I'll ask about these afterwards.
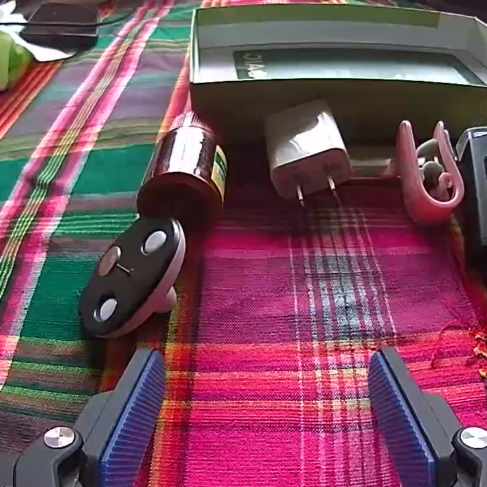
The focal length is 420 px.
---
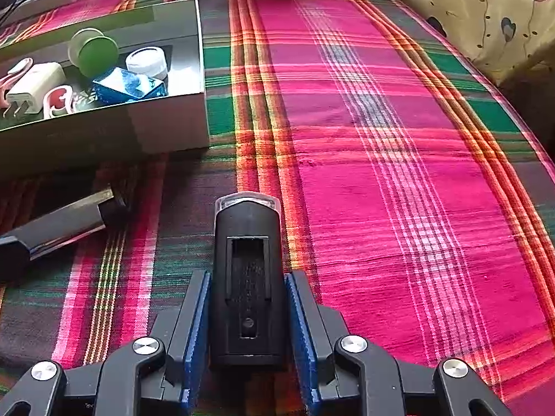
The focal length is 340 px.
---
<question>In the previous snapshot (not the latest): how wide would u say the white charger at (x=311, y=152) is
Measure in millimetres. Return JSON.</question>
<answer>{"answer_mm": 32}</answer>
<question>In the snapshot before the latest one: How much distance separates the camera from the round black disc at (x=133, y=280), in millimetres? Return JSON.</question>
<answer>{"answer_mm": 124}</answer>
